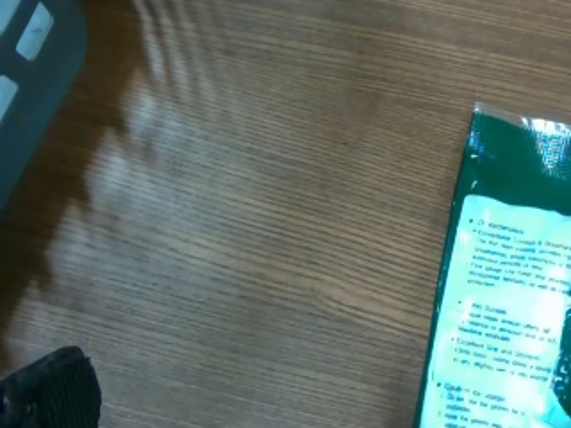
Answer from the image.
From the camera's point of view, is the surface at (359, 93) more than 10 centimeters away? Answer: Yep
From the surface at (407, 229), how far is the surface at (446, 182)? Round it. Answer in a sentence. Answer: They're about 3 centimeters apart.
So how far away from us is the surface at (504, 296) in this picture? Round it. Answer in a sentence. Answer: It's 23 centimeters away.
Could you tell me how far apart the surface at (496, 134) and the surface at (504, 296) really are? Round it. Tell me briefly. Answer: Roughly 7 centimeters.
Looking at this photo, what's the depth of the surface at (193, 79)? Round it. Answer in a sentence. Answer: The camera is 28 centimeters from the surface at (193, 79).
